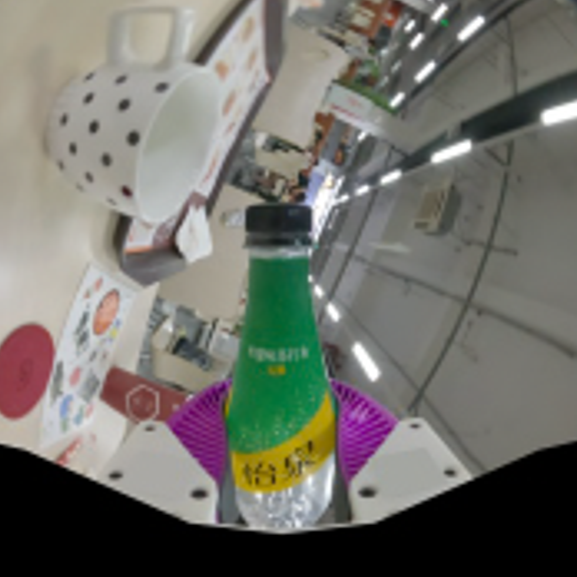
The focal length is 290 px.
### Of the spot at (230, 303) and the white polka-dot pitcher at (124, 121), which is a longer way from the camera?
the spot at (230, 303)

### Based on this photo, what's the distance between the white polka-dot pitcher at (124, 121) and the green-labelled bottle at (280, 326)? Round it. Spell it out.
eleven centimetres

### What depth does the camera see the green-labelled bottle at (280, 326) at? Round it. Spell it out.
ten centimetres

### How far is it from the spot at (469, 402) over to the spot at (230, 303)? Round it. Spell it out.
three hundred thirty-seven centimetres

